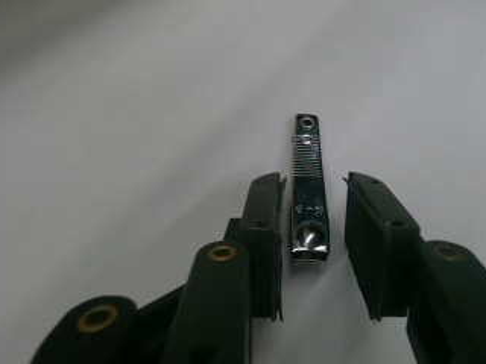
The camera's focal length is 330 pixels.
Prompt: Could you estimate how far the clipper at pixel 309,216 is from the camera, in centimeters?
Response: approx. 10 centimeters

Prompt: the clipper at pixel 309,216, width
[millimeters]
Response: approx. 10 millimeters

